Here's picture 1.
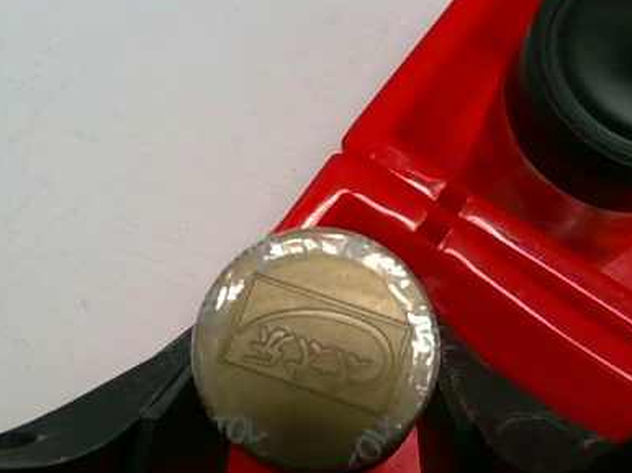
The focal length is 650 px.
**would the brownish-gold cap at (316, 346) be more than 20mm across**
yes

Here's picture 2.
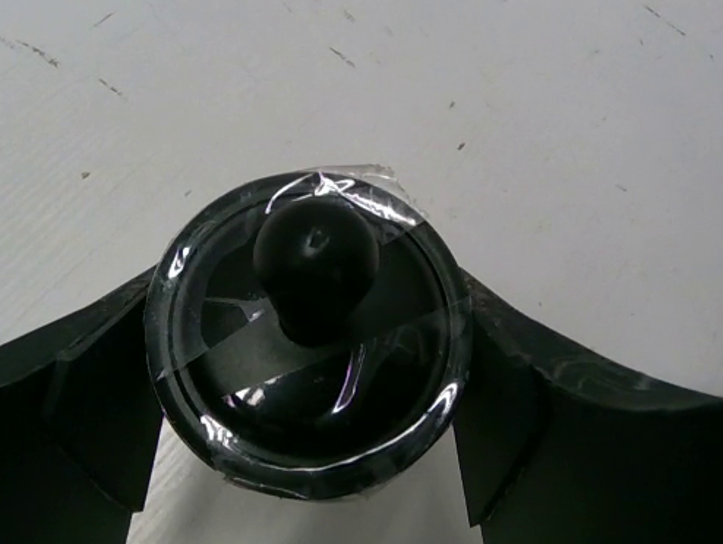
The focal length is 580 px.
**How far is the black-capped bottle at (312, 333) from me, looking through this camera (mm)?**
101mm

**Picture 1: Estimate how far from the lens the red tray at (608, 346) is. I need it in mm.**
162mm

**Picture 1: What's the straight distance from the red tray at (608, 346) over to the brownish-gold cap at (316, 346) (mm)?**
100mm

